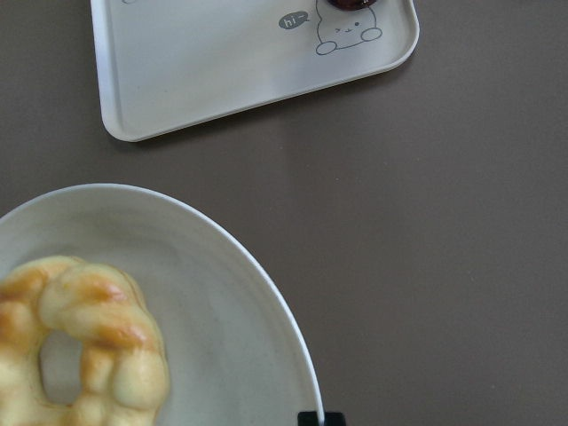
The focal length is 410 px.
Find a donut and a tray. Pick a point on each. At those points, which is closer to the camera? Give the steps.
Donut: at (93, 302), depth ≈ 17.6 cm
Tray: at (182, 64), depth ≈ 40.4 cm
Depths: 17.6 < 40.4
Closer to the camera: donut
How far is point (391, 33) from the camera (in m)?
0.359
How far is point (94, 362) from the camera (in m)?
0.170
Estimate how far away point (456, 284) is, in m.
0.318
